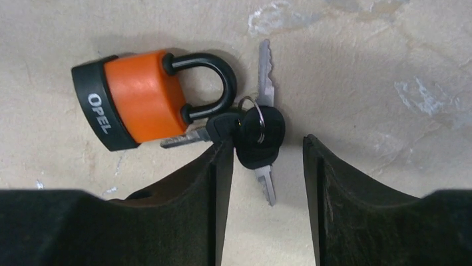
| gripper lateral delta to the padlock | 60 millimeters to the left. |
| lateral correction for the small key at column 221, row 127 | Left. |
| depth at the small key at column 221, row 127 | 148 millimeters. |
